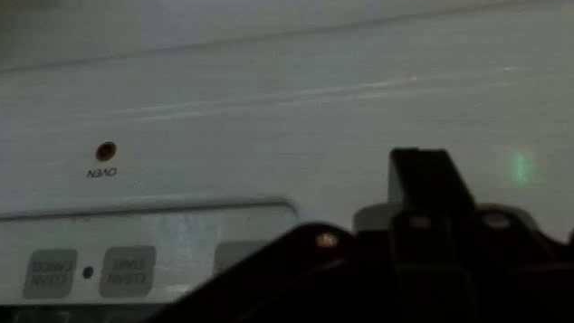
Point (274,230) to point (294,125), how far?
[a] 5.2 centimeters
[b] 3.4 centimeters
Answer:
[b] 3.4 centimeters
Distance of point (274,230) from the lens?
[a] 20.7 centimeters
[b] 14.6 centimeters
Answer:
[a] 20.7 centimeters
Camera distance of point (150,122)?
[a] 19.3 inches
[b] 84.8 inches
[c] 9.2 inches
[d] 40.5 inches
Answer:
[c] 9.2 inches
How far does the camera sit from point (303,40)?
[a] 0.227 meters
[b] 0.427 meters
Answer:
[a] 0.227 meters
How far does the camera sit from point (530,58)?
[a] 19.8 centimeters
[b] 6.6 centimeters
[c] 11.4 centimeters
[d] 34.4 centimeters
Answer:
[a] 19.8 centimeters
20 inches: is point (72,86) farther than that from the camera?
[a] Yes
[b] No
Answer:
[b] No
